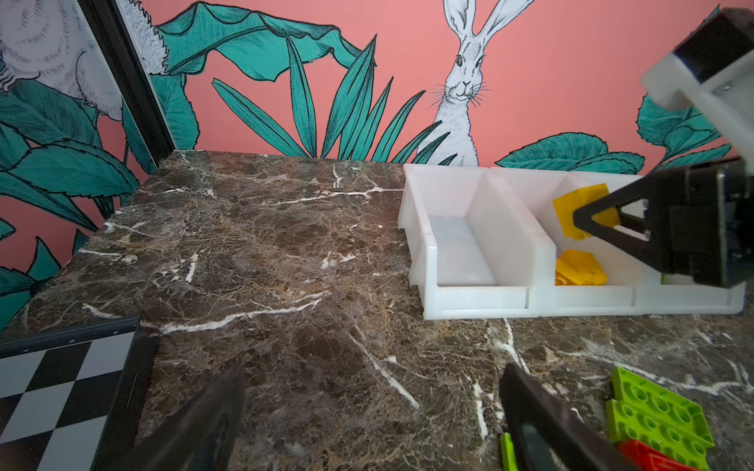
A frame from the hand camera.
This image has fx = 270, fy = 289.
Question: Tell me the horizontal and vertical moves to align the end effector with the yellow lego near (582, 197). Measure in mm. Answer in a sentence.
Answer: Lining up the fingers on the yellow lego near (582, 197) means moving them 198 millimetres to the right and 2 millimetres up.

Question: Tell me the horizontal and vertical moves to align the end effector with the narrow lime green brick near (674, 411). Measure in mm. Answer in a sentence.
Answer: Lining up the fingers on the narrow lime green brick near (674, 411) means moving them 266 millimetres to the right and 149 millimetres down.

Question: what depth is the narrow lime green brick near (674, 411) at
Measure in mm. Answer in a sentence.
Answer: From the viewpoint of this photo, the narrow lime green brick near (674, 411) is 230 millimetres away.

Question: Determine the axial distance between the fingertips and the yellow lego near (582, 197). Measure in mm. Answer in a sentence.
Answer: The forward distance from the fingertips along the tool axis to the yellow lego near (582, 197) is 164 millimetres.

